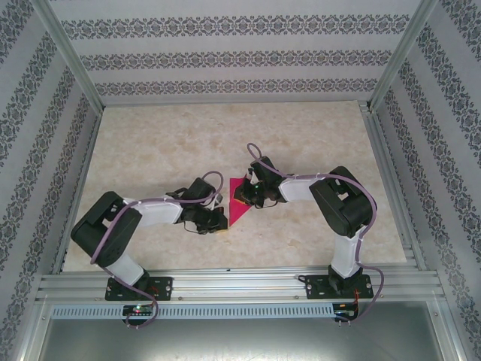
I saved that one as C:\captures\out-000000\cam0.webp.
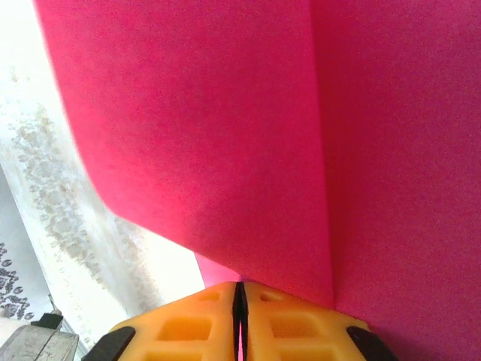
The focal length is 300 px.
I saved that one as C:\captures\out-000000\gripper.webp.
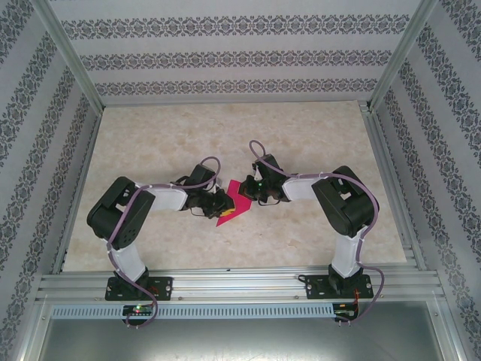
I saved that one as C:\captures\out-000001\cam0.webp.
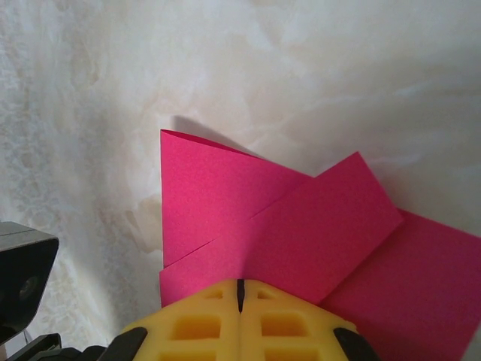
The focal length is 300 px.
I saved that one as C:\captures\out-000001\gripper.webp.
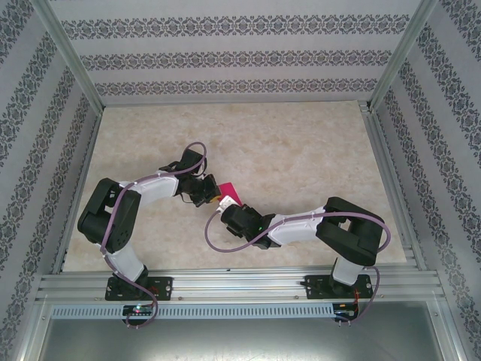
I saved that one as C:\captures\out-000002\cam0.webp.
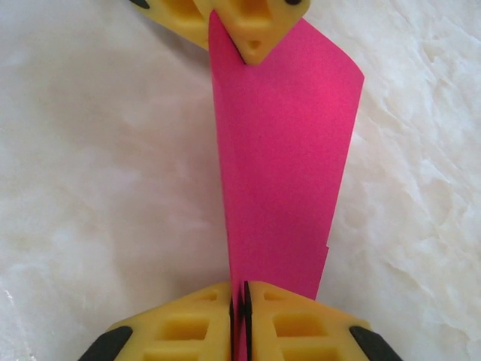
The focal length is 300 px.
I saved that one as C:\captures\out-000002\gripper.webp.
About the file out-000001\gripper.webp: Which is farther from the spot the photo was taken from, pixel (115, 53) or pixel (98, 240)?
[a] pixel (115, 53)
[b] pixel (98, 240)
b

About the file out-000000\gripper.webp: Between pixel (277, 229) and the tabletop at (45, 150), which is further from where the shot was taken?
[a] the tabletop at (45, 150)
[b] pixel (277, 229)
a

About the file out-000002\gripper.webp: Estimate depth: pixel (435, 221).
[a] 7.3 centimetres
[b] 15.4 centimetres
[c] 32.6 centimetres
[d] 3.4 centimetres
b

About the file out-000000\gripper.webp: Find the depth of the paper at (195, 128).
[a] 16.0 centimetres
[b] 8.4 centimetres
b

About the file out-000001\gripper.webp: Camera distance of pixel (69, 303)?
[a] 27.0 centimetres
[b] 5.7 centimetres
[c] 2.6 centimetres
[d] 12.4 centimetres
a

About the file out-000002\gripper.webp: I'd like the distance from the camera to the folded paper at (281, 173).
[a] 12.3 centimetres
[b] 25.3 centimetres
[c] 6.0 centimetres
a

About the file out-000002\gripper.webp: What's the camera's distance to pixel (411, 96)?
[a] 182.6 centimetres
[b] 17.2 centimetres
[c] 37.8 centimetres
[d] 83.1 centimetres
b

